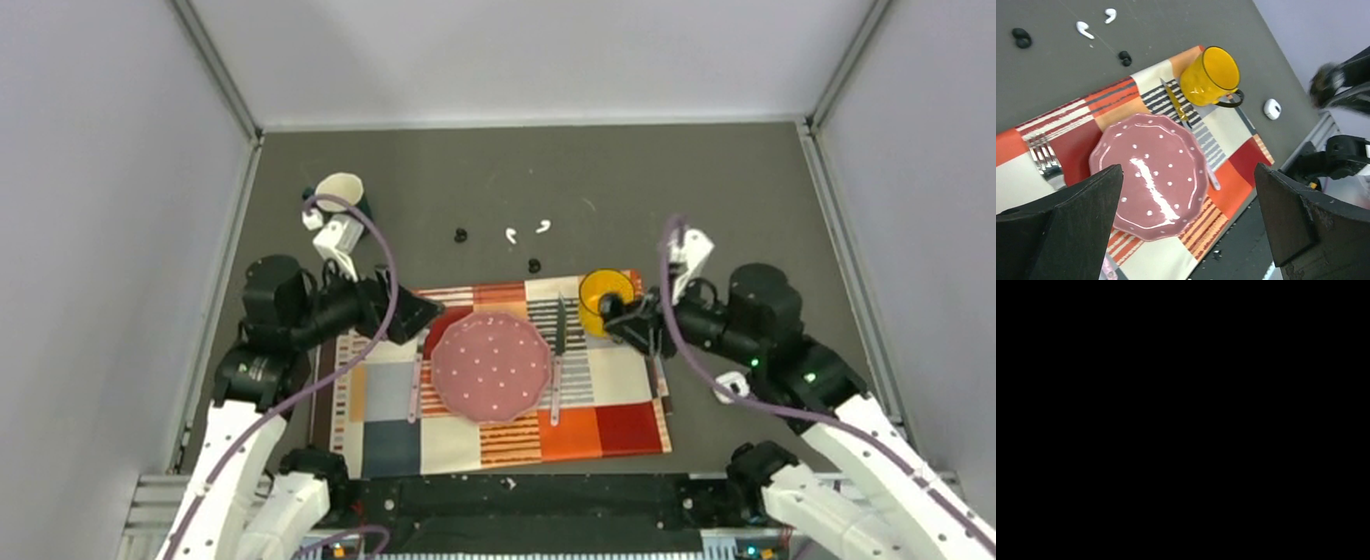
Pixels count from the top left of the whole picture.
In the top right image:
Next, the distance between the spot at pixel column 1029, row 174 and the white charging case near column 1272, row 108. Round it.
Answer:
About 52 centimeters.
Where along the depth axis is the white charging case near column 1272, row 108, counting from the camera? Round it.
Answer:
About 58 centimeters.
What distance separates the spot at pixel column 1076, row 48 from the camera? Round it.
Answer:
About 36 centimeters.
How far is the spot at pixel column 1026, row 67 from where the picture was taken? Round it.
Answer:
About 32 centimeters.
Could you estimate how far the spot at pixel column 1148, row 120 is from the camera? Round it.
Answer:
About 38 centimeters.
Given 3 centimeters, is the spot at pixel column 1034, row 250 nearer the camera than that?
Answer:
Nope.
